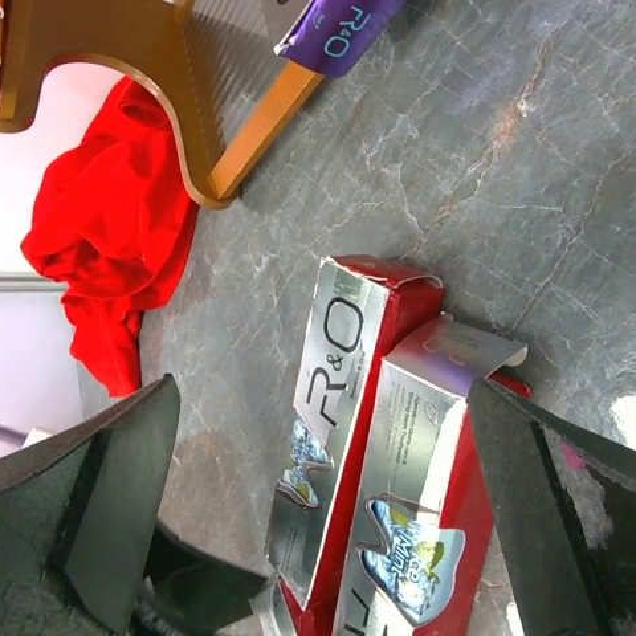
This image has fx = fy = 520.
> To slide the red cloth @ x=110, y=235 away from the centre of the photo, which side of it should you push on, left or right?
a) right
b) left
a)
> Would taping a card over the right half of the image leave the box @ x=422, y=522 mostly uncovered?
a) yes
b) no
b)
